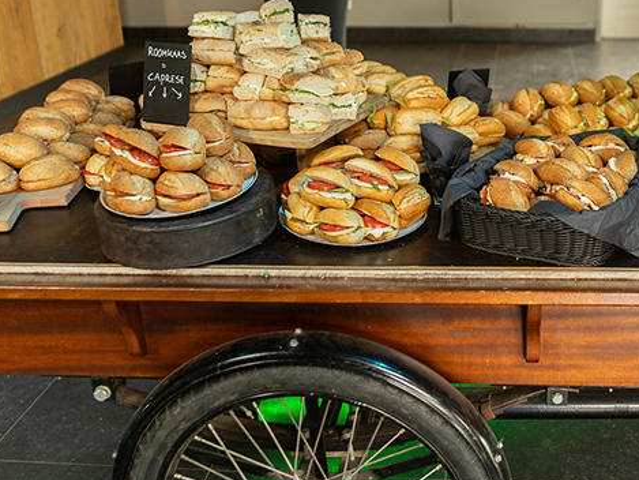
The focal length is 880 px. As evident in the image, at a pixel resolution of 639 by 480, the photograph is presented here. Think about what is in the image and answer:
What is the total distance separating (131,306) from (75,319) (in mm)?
126

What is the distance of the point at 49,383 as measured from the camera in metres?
2.83

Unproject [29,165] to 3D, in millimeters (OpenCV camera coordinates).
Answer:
(-612, -160, 1999)

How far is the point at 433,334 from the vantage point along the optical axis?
1.63 m

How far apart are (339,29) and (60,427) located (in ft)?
11.5

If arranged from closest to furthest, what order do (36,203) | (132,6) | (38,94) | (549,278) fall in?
1. (549,278)
2. (36,203)
3. (38,94)
4. (132,6)

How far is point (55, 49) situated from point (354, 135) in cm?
502

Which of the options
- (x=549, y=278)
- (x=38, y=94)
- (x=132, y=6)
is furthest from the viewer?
(x=132, y=6)

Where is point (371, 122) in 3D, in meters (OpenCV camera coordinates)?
(0.12, -0.28, 2.08)

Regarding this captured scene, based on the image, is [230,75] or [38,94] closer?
[230,75]

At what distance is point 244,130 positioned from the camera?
1.93 m

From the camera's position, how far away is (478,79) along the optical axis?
230 cm

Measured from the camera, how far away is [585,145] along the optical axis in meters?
1.78

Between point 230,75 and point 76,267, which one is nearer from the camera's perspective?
point 76,267

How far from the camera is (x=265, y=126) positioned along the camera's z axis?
1918 millimetres

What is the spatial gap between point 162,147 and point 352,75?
22.8 inches

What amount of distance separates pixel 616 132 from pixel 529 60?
216 inches

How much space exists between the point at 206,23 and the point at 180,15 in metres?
6.69

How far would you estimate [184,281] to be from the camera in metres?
1.60

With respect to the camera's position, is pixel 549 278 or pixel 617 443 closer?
pixel 549 278

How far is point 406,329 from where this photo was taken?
1636 mm

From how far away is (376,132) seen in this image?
2.04 meters

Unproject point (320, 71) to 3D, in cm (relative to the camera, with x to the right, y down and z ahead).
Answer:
(1, -39, 204)
